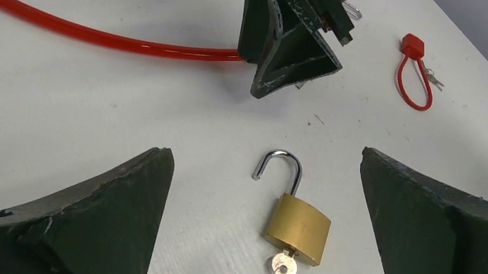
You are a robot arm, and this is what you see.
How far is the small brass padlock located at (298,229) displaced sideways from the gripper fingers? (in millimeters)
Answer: Right by 26 millimeters
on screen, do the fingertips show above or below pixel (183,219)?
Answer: Above
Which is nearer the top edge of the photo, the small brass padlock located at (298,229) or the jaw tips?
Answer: The jaw tips
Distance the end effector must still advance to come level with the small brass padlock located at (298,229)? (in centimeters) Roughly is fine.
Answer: Roughly 1 centimeter
